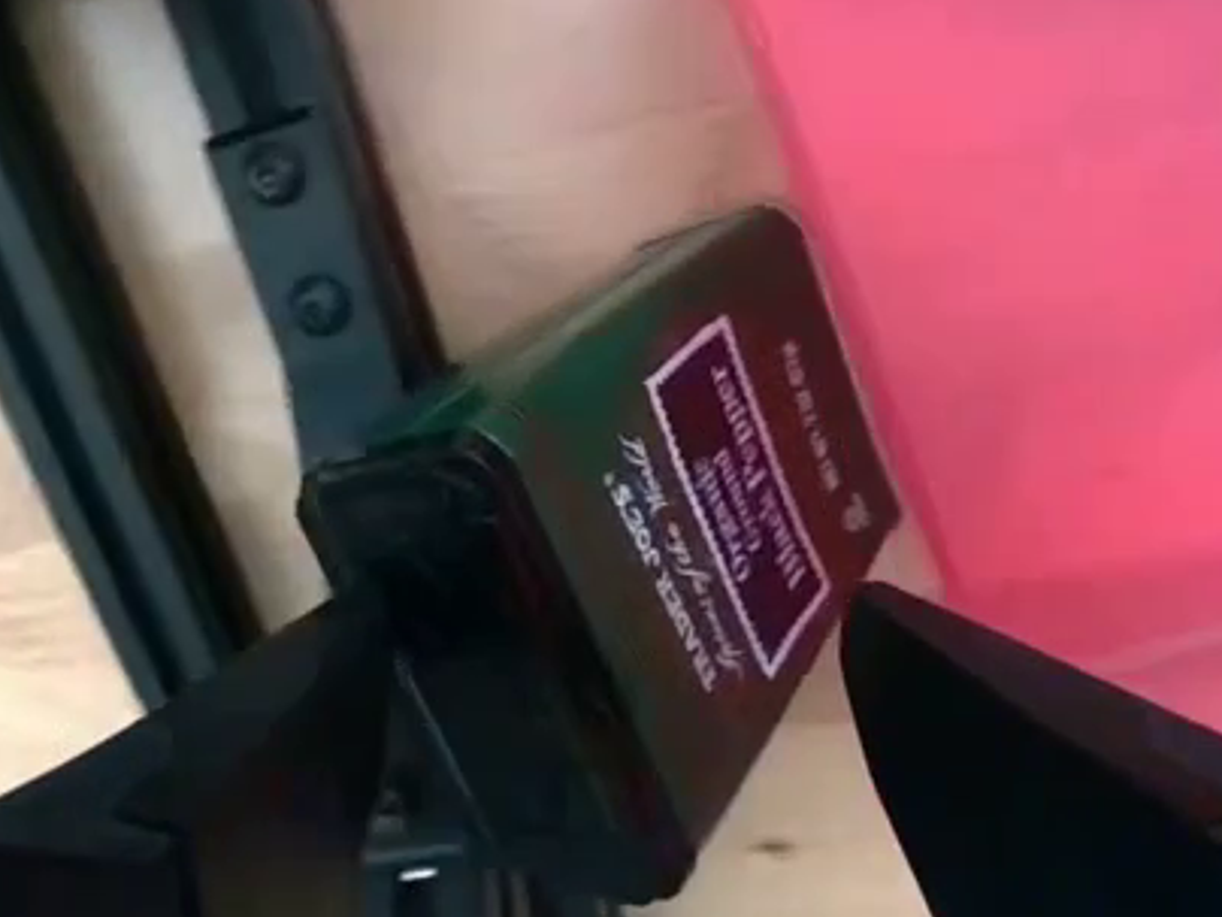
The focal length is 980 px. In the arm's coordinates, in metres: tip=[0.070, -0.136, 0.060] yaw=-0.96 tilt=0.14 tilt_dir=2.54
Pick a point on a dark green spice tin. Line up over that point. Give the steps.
Dark green spice tin: pixel (679, 582)
Where the gripper would land: (609, 625)
Offset right in the picture ≈ 0.008 m
Offset up in the picture ≈ 0.003 m
Picture right, in the arm's axes = (cos(yaw), sin(yaw)) = (cos(-0.96), sin(-0.96)) = (0.574, -0.819)
Picture up, in the arm's axes = (-sin(yaw), cos(yaw)) = (0.819, 0.574)
Move = offset right × picture right + offset up × picture up = 0.008 × (0.574, -0.819) + 0.003 × (0.819, 0.574) = (0.007, -0.005) m
Target = tip + move = (0.070, -0.136) + (0.007, -0.005) = (0.077, -0.141) m
Length of the move = √(0.007² + (-0.005)²) = 0.009 m
Lined up to begin with (within 0.02 m)? 0.009 < 0.02, so yes
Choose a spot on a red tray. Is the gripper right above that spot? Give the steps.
Red tray: pixel (1117, 234)
Where the gripper would land: (609, 625)
Offset right in the picture ≈ 0.077 m
Offset up in the picture ≈ 0.032 m
Picture right, in the arm's axes = (cos(yaw), sin(yaw)) = (cos(-0.96), sin(-0.96)) = (0.574, -0.819)
Picture up, in the arm's axes = (-sin(yaw), cos(yaw)) = (0.819, 0.574)
Move = offset right × picture right + offset up × picture up = 0.077 × (0.574, -0.819) + 0.032 × (0.819, 0.574) = (0.070, -0.045) m
Target = tip + move = (0.070, -0.136) + (0.070, -0.045) = (0.140, -0.181) m
Length of the move = √(0.070² + (-0.045)²) = 0.083 m
Lined up (within 0.02 m)? 0.083 ≥ 0.02, so no
